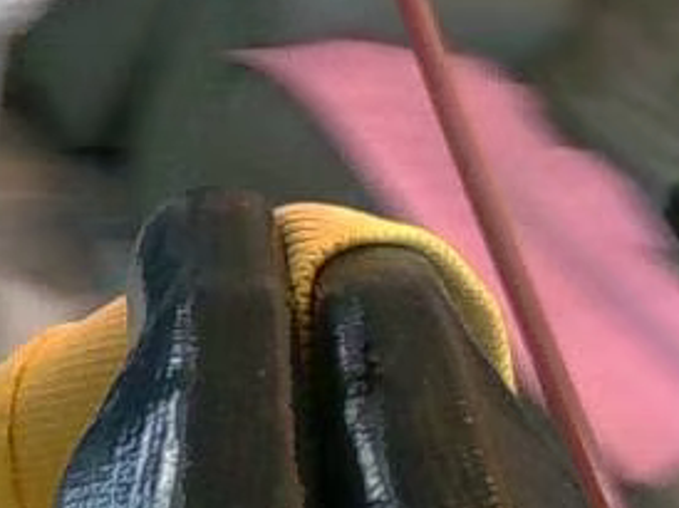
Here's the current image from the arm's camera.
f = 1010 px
[INFO] excess range of point [105, 325] relative to point [249, 343]: 1.4 in
[INFO] extra camera distance point [13, 437] compared to point [405, 333]: 1.5 in
[INFO] line length point [249, 343] to point [105, 325]: 1.6 in
[INFO] far object point [224, 216] vs point [261, 370]: Point [224, 216]
[INFO] distance point [353, 315] to point [261, 370]: 0.4 in
[INFO] true distance point [224, 216] to point [405, 333]: 1.0 in
[INFO] point [353, 315] depth from viewpoint: 2.9 in
